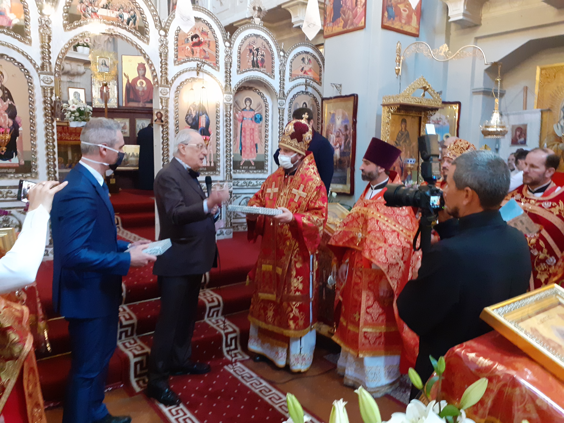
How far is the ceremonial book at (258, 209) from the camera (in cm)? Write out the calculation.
Opposite edges: (227, 208), (282, 212)
Real size: about 38.2 cm
Apparent size = sqrt((282 - 227)^2 + (212 - 208)^2) = 55 px
Focal length: about 440 px
Depth = focal length * real size / apparent size = 440 * 38.2 / 55 = 305.6 cm
